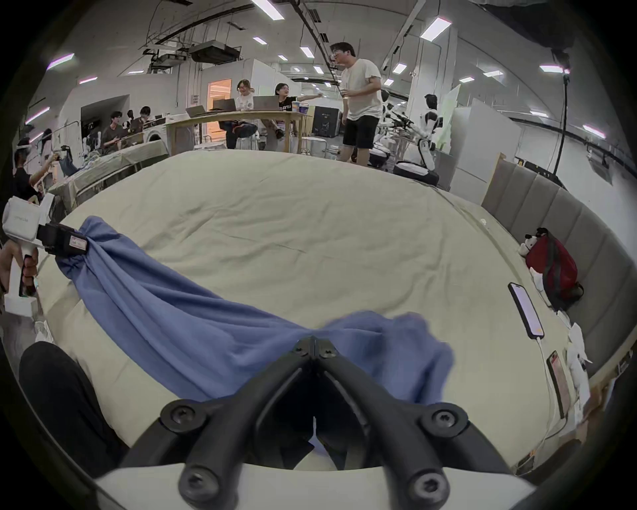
Query: Which of these is closer to the viewer: the spot at <419, 109> or the spot at <379, 177>?
Result: The spot at <379, 177>.
Query: i need the depth for the spot at <309, 281>
Use centimeters.
Result: ~25.1 centimetres.
Query: When you look at this picture and think about how far things are from the camera, which would you say is nearer, the spot at <272, 297> or the spot at <185, 377>?
Result: The spot at <185, 377>.
Query: Depth reading at the spot at <403, 246> (centimeters)?
Result: ~35.4 centimetres.
Query: Looking at this photo, what's the depth of the spot at <189, 132> (centimeters)?
Result: ~188.5 centimetres.
Query: Checking: how far is the spot at <403, 246> from the spot at <419, 109> (centimeters)?
Result: ~593.8 centimetres.
